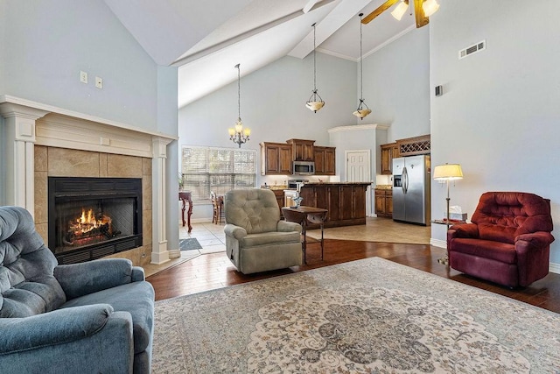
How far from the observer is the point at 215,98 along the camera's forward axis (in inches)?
300

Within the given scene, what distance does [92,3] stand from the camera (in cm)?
279

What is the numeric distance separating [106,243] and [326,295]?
2.53 m

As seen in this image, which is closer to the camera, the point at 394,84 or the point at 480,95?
the point at 480,95

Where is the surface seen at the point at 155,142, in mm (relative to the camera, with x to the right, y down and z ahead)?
(-1688, -604, 3582)

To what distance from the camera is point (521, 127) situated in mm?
3545

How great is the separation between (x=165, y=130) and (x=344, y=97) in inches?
296

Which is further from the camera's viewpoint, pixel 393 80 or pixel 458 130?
pixel 393 80

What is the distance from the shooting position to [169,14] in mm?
3096

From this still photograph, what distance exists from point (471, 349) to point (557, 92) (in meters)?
3.42

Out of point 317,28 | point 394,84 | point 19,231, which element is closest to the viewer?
point 19,231

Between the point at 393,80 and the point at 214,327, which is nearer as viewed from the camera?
the point at 214,327

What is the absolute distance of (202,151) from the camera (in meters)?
7.56

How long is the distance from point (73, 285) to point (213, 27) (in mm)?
3000

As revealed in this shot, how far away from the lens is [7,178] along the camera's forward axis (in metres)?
2.13

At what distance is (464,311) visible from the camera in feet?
7.40

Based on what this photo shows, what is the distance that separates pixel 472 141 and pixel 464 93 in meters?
0.78

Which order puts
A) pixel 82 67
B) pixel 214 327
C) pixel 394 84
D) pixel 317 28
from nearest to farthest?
pixel 214 327, pixel 82 67, pixel 317 28, pixel 394 84

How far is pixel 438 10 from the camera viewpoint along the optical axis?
14.9 feet

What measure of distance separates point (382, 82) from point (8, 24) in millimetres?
9177

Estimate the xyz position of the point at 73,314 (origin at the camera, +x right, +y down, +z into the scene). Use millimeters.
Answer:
(-797, 494, 1023)

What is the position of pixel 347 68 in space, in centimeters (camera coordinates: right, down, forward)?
(249, -434, 973)

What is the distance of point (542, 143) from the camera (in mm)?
3359
